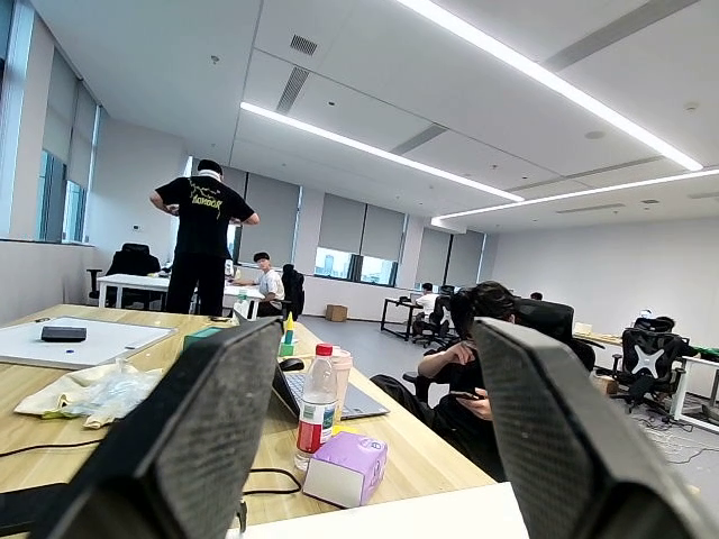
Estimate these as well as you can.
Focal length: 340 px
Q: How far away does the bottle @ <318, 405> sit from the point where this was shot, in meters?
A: around 0.544 m
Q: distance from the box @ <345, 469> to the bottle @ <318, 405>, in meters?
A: around 0.110 m
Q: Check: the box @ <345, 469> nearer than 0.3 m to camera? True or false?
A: false
